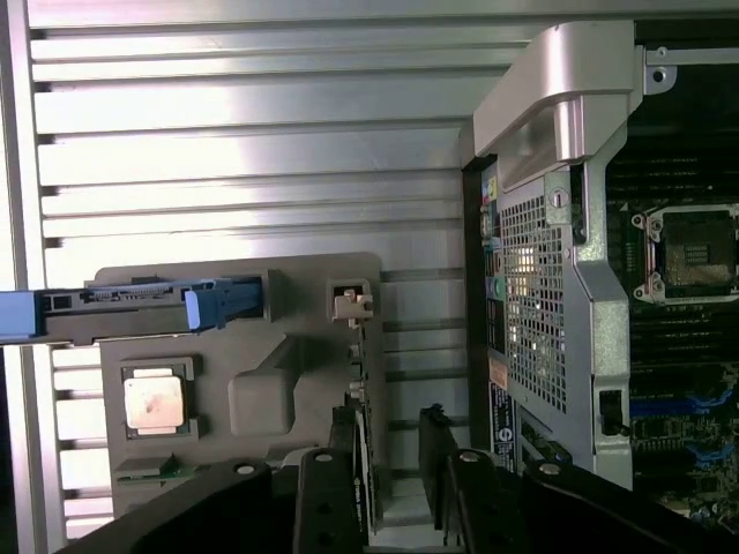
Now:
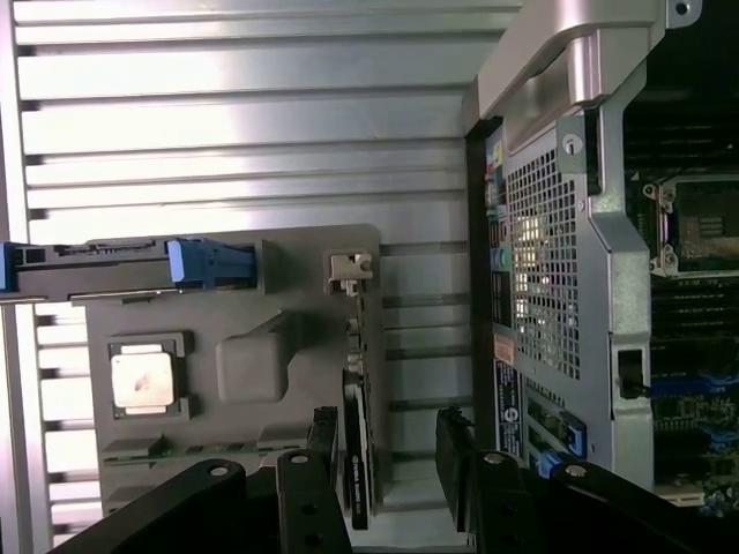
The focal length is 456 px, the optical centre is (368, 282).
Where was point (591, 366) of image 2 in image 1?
[576, 403]
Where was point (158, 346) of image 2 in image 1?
[169, 370]
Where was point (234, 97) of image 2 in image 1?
[240, 130]
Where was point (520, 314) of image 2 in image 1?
[513, 342]
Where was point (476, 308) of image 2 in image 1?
[472, 333]
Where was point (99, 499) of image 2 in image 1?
[112, 514]
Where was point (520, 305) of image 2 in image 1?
[513, 334]
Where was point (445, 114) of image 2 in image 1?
[443, 146]
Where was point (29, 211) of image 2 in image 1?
[45, 240]
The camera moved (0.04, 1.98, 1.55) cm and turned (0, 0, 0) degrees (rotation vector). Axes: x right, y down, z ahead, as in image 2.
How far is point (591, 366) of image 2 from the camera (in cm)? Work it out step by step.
Match in image 1: (576, 403)
Lens distortion: small
Without the rotation = (576, 403) rotated by (0, 0, 0) degrees = (576, 403)
Disparity in y = 403 - 366 = 37 px
Pixels from centre = 403 - 282 = 121 px
Depth = (focal length * move down - pixels from centre * move ahead) / disparity = (456 * 1.98 - 121 * 1.55) / 37 = (902.88 - 187.55) / 37 = 715.33 / 37 = 19.3 cm
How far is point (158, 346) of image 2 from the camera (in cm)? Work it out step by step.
Match in image 1: (169, 370)
Lens distortion: small
Without the rotation = (169, 370) rotated by (0, 0, 0) degrees = (169, 370)
Disparity in y = 370 - 346 = 24 px
Pixels from centre = 370 - 282 = 88 px
Depth = (focal length * move down - pixels from centre * move ahead) / disparity = (456 * 1.98 - 88 * 1.55) / 24 = (902.88 - 136.4) / 24 = 766.48 / 24 = 31.9 cm
